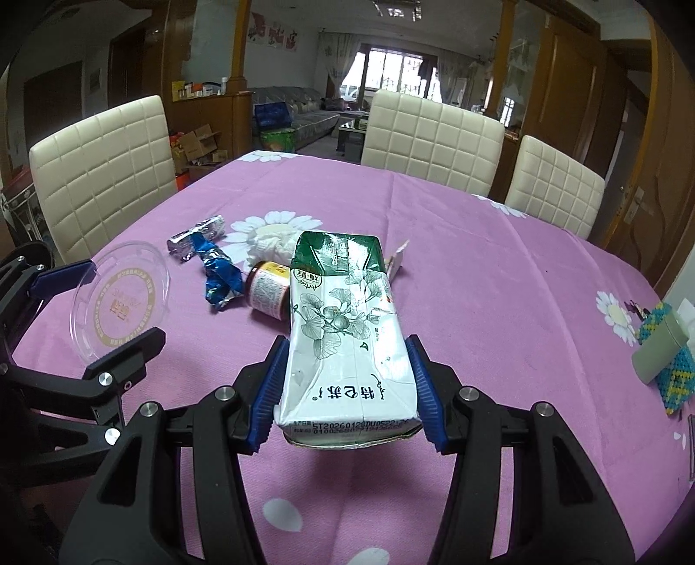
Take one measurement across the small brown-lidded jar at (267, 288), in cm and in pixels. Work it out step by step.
True size: about 4.4 cm
Edges: (267, 261), (267, 314)
Size in the image = 314 - 261 = 53 px
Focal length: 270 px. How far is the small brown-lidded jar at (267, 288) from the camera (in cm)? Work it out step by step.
Depth = focal length * true size / size in the image = 270 * 4.4 / 53 = 22.4 cm
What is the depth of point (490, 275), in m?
0.325
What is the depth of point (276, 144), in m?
2.420
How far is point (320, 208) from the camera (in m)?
0.398
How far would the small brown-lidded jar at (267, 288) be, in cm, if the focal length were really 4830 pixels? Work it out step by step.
Depth = focal length * true size / size in the image = 4830 * 4.4 / 53 = 401.0 cm
